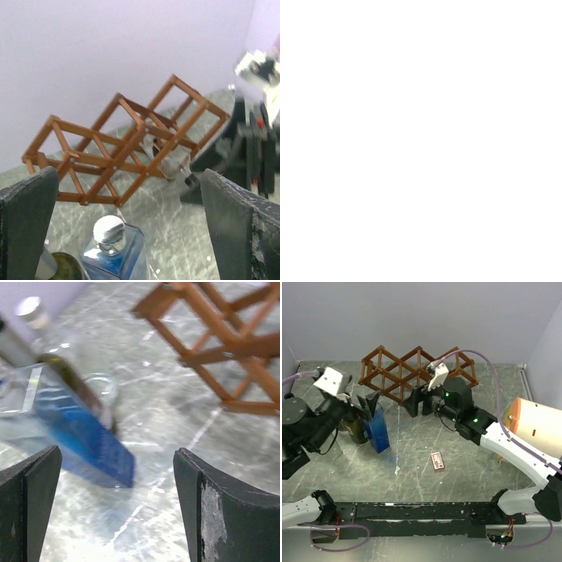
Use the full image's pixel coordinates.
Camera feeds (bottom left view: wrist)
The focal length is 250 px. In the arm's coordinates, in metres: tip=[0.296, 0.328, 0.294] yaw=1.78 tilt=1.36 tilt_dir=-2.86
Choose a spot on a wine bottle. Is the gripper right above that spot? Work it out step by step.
Wine bottle: at (21, 349)
Going straight down, the gripper lands at: (179, 513)
Offset right in the picture ≈ -0.128 m
Offset up in the picture ≈ 0.145 m
Picture right, in the arm's axes = (cos(yaw), sin(yaw)) = (cos(1.78), sin(1.78)) = (-0.208, 0.978)
Picture up, in the arm's axes = (-sin(yaw), cos(yaw)) = (-0.978, -0.208)
Move = offset right × picture right + offset up × picture up = -0.128 × (-0.208, 0.978) + 0.145 × (-0.978, -0.208) = (-0.115, -0.155) m
New position = tip + move = (0.296, 0.328) + (-0.115, -0.155) = (0.181, 0.173) m
Length of the move = √((-0.115)² + (-0.155)²) = 0.193 m
Lined up (within 0.02 m)? 0.193 ≥ 0.02, so no
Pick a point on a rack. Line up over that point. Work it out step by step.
Rack: at (257, 348)
Going straight down, the gripper lands at: (179, 513)
Offset right in the picture ≈ 0.117 m
Offset up in the picture ≈ 0.135 m
Picture right, in the arm's axes = (cos(yaw), sin(yaw)) = (cos(1.78), sin(1.78)) = (-0.208, 0.978)
Picture up, in the arm's axes = (-sin(yaw), cos(yaw)) = (-0.978, -0.208)
Move = offset right × picture right + offset up × picture up = 0.117 × (-0.208, 0.978) + 0.135 × (-0.978, -0.208) = (-0.156, 0.086) m
New position = tip + move = (0.296, 0.328) + (-0.156, 0.086) = (0.140, 0.414) m
Length of the move = √((-0.156)² + 0.086²) = 0.178 m
Lined up before the move (within 0.02 m)? 0.178 ≥ 0.02, so no
